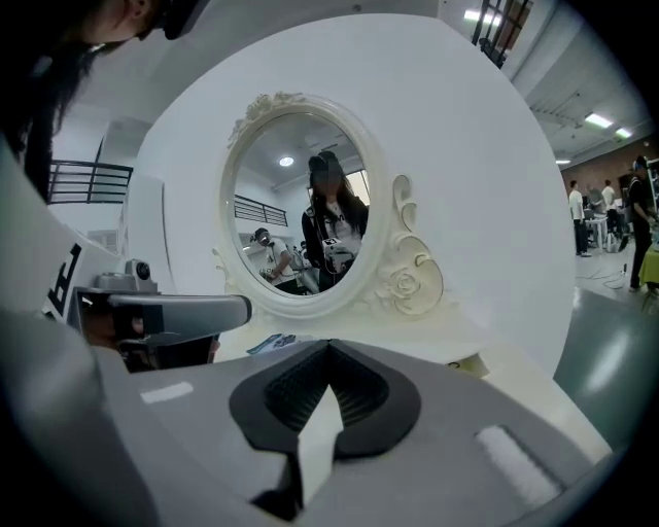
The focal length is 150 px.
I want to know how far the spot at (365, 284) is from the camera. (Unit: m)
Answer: 0.340 metres
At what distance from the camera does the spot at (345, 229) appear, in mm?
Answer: 369 millimetres
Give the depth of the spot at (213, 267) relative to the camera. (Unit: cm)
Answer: 50.5 centimetres
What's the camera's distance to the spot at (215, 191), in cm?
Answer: 43.5 centimetres
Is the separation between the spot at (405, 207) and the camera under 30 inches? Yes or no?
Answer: yes
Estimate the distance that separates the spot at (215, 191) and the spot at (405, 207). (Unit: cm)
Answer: 58.1 centimetres
